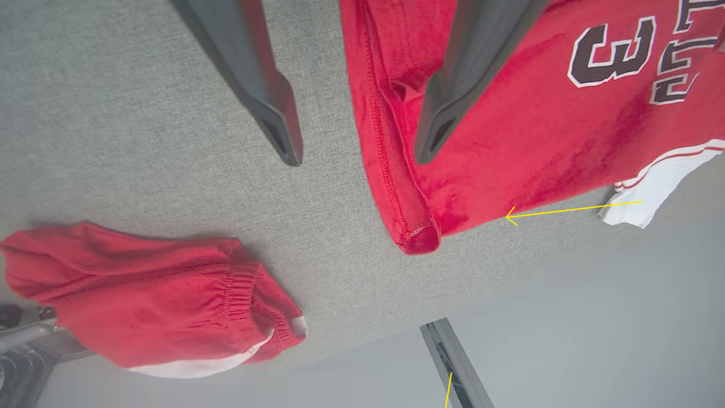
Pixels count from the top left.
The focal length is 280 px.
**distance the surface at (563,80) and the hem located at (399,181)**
5.1 in

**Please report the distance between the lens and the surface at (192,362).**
8.6 in

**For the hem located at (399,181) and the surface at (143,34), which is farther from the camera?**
the hem located at (399,181)

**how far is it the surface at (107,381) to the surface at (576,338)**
40.1 in

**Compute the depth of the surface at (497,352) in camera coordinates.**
22.5 in

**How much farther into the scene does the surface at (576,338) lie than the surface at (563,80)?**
15.3 in

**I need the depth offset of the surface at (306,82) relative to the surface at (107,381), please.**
-16.9 in

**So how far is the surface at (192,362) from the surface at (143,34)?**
9.2 in

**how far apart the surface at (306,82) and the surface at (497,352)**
26.1 in

